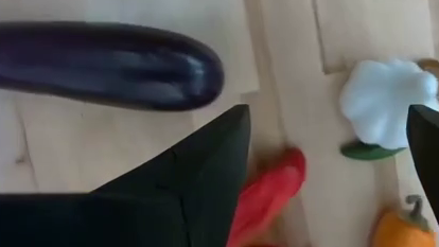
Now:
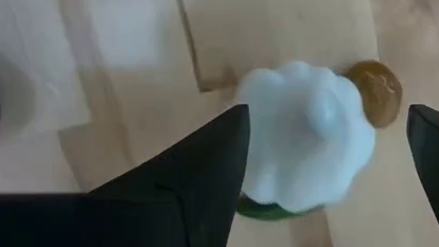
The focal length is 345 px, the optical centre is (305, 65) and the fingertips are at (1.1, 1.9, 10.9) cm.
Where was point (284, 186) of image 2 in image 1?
[390, 131]
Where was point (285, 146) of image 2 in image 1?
[393, 107]
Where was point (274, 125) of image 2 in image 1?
[387, 94]
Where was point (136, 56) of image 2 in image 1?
[288, 53]
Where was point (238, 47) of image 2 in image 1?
[349, 46]
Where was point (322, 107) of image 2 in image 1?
[426, 84]
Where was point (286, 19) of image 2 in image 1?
[379, 30]
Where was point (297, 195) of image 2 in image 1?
[396, 138]
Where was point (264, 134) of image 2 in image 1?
[379, 100]
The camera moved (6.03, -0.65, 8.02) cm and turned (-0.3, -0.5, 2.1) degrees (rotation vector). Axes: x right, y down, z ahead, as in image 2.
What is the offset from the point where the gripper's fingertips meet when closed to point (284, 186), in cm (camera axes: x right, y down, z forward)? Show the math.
Match in image 1: (390, 131)
Lens distortion: small
With the camera's turn undone = (390, 131) rotated by (0.3, 0.5, -2.1) degrees = (395, 126)
Parallax in x = 395 - 284 = 111 px
Pixels from centre = 395 - 305 = 90 px
Depth = (focal length * move right - pixels from centre * move ahead) / parallax = (345 * 6.03 - 90 * 8.02) / 111 = (2080.35 - 721.8) / 111 = 1358.55 / 111 = 12.2 cm
Right of the camera = (x - centre x) * depth / focal length = (284 - 305) * 12.2 / 345 = -0.7 cm
Down from the camera = (y - centre y) * depth / focal length = (186 - 65) * 12.2 / 345 = 4.3 cm
Offset = (right, down, depth) - fingertips = (-0.7, 4.3, 12.2) - (1.1, 1.9, 10.9) = (-1.8, 2.4, 1.3) cm
Between the fingers? no
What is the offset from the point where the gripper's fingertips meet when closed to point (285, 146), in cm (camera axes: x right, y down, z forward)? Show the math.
Match in image 1: (393, 107)
Lens distortion: small
With the camera's turn undone = (393, 107) rotated by (0.3, 0.5, -2.1) degrees = (398, 102)
Parallax in x = 398 - 285 = 113 px
Pixels from centre = 398 - 305 = 93 px
Depth = (focal length * move right - pixels from centre * move ahead) / parallax = (345 * 6.03 - 93 * 8.02) / 113 = (2080.35 - 745.86) / 113 = 1334.49 / 113 = 11.8 cm
Right of the camera = (x - centre x) * depth / focal length = (285 - 305) * 11.8 / 345 = -0.7 cm
Down from the camera = (y - centre y) * depth / focal length = (146 - 65) * 11.8 / 345 = 2.8 cm
Offset = (right, down, depth) - fingertips = (-0.7, 2.8, 11.8) - (1.1, 1.9, 10.9) = (-1.8, 0.9, 0.9) cm
Between the fingers? maybe
